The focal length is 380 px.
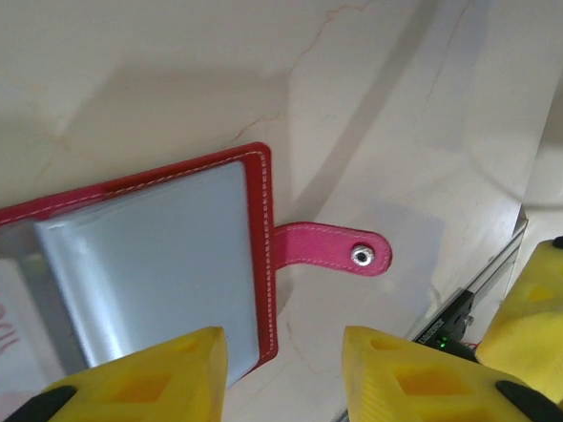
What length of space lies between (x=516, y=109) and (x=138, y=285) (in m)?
0.363

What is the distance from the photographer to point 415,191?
244 millimetres

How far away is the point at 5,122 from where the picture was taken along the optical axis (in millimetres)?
82

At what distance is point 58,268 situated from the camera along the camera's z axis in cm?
9.3

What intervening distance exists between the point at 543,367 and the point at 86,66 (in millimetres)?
132

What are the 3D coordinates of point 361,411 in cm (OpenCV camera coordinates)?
(1.6, 4.1, 7.7)

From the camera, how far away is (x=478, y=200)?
1.130ft

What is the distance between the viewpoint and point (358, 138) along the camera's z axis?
18.0 centimetres

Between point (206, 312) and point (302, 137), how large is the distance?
7.7 cm

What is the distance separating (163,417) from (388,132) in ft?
0.575

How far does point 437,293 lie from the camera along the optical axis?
0.351 meters

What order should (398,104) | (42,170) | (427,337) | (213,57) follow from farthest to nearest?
(427,337)
(398,104)
(213,57)
(42,170)

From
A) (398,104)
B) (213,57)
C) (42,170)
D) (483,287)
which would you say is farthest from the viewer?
(483,287)

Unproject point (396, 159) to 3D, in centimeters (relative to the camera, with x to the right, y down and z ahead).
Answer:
(6.5, -2.9, 21.3)

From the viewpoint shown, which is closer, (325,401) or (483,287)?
(325,401)

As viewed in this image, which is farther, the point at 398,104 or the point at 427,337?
the point at 427,337

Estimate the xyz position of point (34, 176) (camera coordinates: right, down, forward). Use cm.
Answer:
(-6.0, -0.8, 9.0)

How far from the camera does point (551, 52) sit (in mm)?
359

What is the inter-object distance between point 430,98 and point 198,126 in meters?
0.157

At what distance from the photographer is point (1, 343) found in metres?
0.089

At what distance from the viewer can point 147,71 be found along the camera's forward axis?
3.95 inches

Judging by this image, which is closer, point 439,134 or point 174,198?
point 174,198

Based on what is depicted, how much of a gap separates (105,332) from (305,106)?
105 mm
